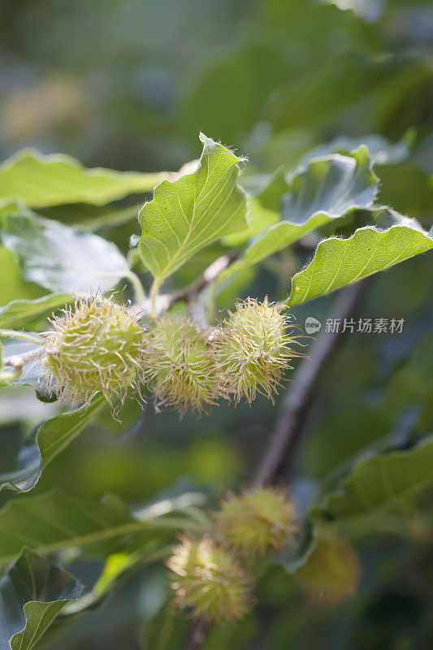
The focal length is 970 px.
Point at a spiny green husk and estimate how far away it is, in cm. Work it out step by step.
Location: (94, 351)
Edge pixels: (71, 400), (117, 304)
Size in pixels = √((117 − 71)² + (400 − 304)²) = 106 px
Real size ≈ 2.2 cm
Depth = focal length × real size / size in pixels = 970 × 2.2 / 106 = 20.1 cm
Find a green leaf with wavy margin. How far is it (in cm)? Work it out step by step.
Location: (306, 203)
Edge pixels: (218, 279), (370, 161)
Size in pixels = √((370 − 218)² + (279 − 161)²) = 192 px
Real size ≈ 4.5 cm
Depth = focal length × real size / size in pixels = 970 × 4.5 / 192 = 22.7 cm
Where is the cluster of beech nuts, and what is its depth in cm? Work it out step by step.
Location: (167, 355)
Edge pixels: (45, 355), (299, 355)
Size in pixels = 299 − 45 = 254 px
Real size ≈ 5.3 cm
Depth = focal length × real size / size in pixels = 970 × 5.3 / 254 = 20.2 cm
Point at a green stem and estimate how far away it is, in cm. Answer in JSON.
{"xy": [153, 296], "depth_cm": 21.7}
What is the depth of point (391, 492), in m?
0.266
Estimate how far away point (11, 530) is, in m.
0.241
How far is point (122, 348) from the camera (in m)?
0.199
